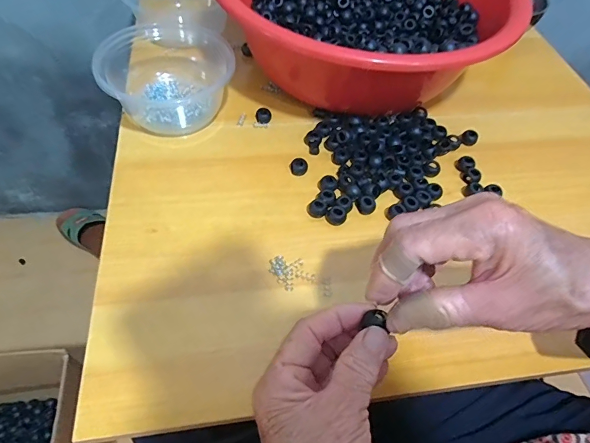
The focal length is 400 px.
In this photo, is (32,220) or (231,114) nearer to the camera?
(231,114)

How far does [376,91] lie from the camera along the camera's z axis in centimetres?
47.1

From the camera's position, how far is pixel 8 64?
641 millimetres

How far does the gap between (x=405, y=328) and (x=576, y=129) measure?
0.407 metres

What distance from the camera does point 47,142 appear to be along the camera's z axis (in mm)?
773

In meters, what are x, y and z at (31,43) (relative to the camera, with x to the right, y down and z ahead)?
(-0.405, -0.275, 0.619)

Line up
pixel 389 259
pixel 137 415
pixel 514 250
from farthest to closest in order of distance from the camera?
pixel 137 415 > pixel 389 259 > pixel 514 250

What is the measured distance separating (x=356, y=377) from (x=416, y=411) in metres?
0.195

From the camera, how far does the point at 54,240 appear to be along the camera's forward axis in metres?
0.889

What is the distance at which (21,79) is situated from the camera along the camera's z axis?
0.664m

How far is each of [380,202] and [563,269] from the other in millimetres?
218

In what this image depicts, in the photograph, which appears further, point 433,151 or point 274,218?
point 433,151

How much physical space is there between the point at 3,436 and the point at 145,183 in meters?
0.558

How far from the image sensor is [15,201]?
897 mm

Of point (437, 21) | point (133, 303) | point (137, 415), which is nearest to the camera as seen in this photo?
point (137, 415)

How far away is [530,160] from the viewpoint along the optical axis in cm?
45.2

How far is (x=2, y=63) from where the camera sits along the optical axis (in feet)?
2.090

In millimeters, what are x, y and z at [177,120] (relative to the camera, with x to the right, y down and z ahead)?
(-127, -109, 434)

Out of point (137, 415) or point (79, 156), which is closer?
point (137, 415)

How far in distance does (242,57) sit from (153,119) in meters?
0.166

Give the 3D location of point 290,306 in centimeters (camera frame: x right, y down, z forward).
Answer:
(-0.3, 6.9, 32.5)

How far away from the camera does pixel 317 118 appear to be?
0.458 meters

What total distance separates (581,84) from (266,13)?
427 mm
